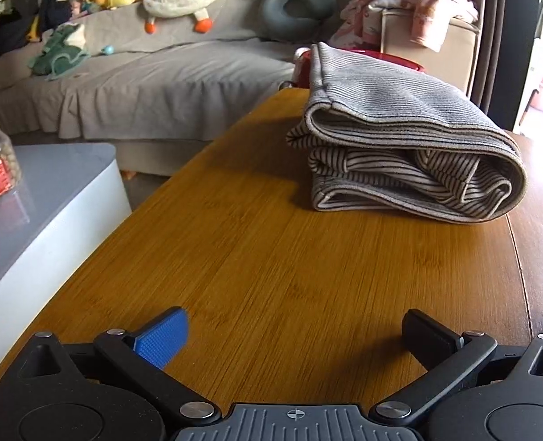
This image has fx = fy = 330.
The range from the camera to point <79, 281> is 6.9 inches.
Point <305, 362> and point <211, 357> sit about 1.7 inches from each other.
The camera's distance to point <211, 357> comes out to 5.5 inches.
The distance separating point <79, 281> and point <528, 196> is roughly 13.9 inches.
In this photo, of point <58, 111> and point <305, 116>, the one closer to the camera is point <305, 116>.
The camera's distance to point <305, 362> comes out to 5.3 inches.
